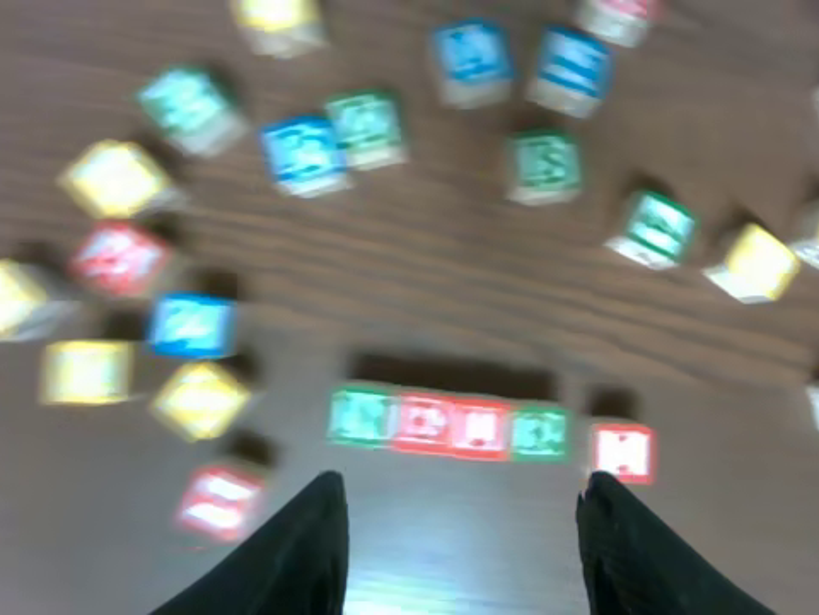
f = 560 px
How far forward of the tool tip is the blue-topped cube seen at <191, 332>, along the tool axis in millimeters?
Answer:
172 mm
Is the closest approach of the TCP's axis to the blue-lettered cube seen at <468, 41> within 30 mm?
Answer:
No
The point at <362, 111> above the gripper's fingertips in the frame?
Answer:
Yes
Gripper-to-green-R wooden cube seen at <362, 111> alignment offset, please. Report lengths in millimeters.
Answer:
Left 51 mm / up 37 mm
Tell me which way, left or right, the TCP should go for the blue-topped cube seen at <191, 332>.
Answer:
Left
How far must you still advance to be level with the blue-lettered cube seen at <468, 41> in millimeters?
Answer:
258 mm
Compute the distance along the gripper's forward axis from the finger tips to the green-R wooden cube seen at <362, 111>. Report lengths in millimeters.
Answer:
235 mm
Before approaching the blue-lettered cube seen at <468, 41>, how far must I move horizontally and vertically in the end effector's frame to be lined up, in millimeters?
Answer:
Right 5 mm / up 70 mm
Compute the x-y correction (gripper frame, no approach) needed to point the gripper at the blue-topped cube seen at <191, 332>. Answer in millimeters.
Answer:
Left 134 mm / down 61 mm
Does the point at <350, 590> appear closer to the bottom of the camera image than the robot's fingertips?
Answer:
Yes
